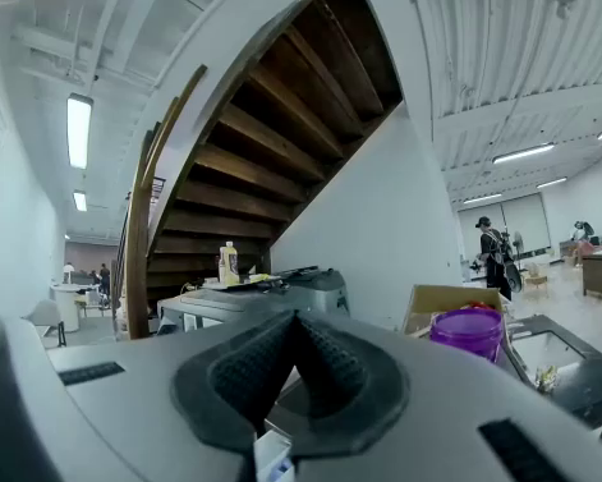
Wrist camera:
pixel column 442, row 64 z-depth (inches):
41
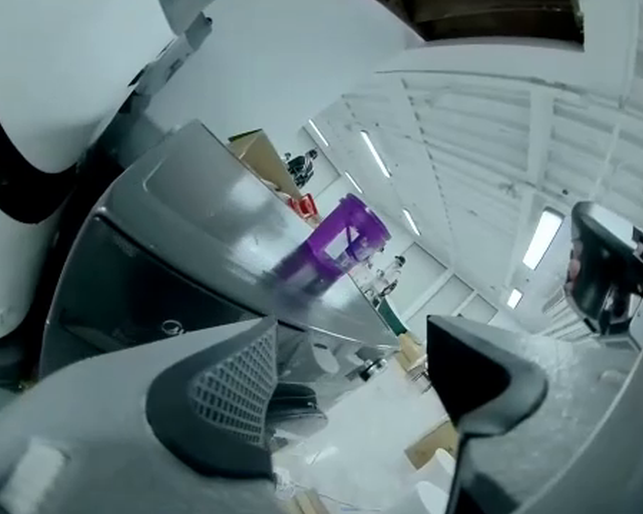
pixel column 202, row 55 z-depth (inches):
35
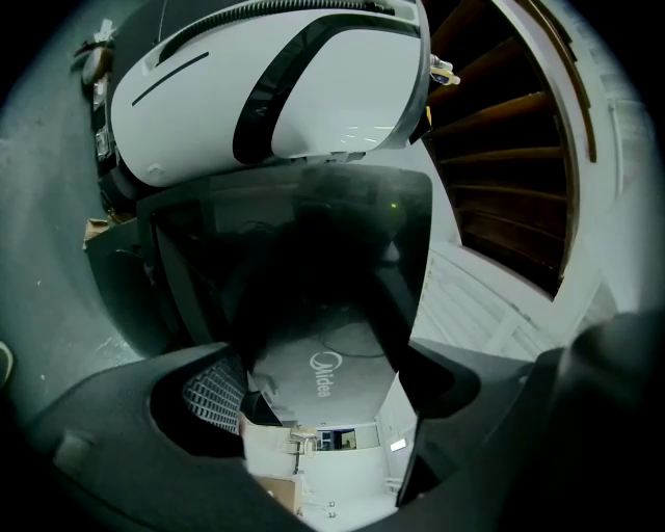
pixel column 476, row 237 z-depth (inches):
59
